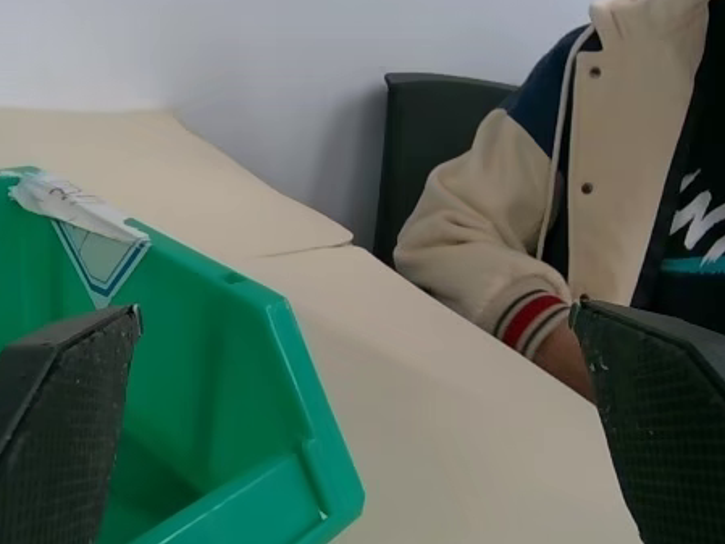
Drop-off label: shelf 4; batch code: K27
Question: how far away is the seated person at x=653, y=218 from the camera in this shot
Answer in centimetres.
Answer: 56.6 centimetres.

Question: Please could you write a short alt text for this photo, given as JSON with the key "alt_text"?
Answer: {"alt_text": "Gripper's view of a green bin on a cream table, with a person in a varsity-style jacket nearby"}

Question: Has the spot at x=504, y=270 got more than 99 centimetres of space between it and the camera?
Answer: No.

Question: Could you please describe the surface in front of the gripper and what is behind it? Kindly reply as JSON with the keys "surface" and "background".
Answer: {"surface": "pale cream tabletop", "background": "plain whitish wall and a dark chair"}

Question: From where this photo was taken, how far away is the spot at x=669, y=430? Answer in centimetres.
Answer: 7.7 centimetres.

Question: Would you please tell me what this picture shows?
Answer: A view between two dark gripper fingers shows an open green plastic bin on a pale table, with a person in a cream and navy jacket beside it.

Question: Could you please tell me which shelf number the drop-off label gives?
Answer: The drop-off label gives shelf 4.

